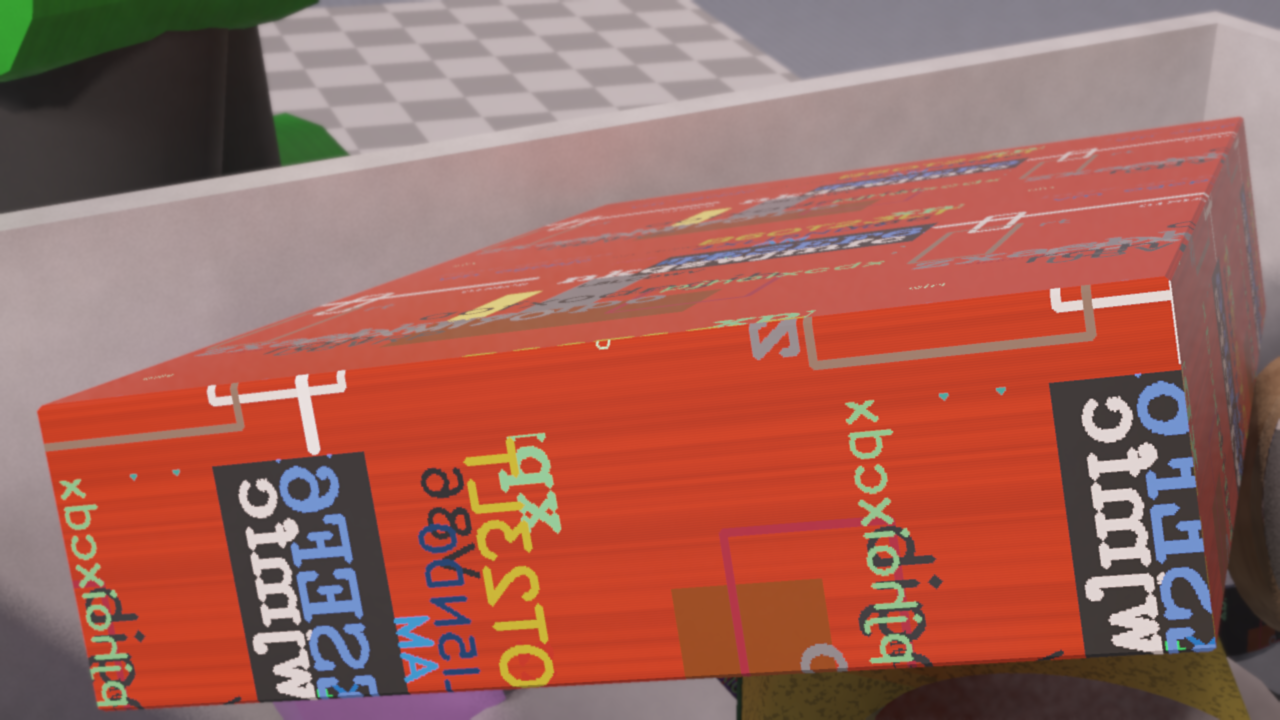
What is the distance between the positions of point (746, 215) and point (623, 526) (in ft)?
0.661

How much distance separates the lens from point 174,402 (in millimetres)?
350

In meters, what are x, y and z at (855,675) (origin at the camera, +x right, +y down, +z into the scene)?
(0.045, 0.066, 0.423)

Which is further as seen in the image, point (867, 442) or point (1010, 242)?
point (1010, 242)

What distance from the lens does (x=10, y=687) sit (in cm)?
59.7

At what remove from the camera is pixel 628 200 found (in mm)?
655

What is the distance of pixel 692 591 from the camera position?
327mm

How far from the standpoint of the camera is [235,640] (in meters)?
0.356

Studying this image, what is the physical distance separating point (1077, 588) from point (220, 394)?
14.6 centimetres

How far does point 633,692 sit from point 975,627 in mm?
318

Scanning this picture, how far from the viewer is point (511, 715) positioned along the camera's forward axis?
0.599m

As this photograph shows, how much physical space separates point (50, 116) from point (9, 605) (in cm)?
14.5

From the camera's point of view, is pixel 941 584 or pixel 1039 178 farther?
pixel 1039 178

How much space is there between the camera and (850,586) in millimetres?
318

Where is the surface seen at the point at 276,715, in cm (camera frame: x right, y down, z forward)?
(-11.7, 11.4, 65.3)

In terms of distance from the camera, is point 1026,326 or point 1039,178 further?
point 1039,178

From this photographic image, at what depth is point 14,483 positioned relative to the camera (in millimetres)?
574
